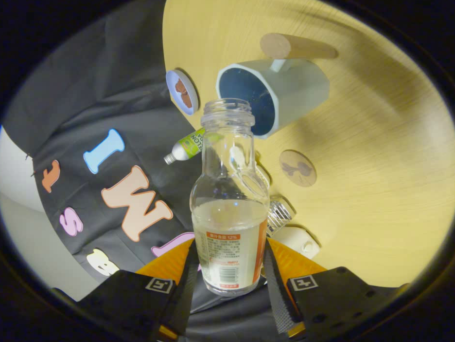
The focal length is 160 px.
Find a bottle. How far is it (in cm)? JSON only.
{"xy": [229, 197], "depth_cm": 9.9}
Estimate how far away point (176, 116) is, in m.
0.731
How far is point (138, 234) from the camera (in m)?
0.663
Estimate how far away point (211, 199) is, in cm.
9.9
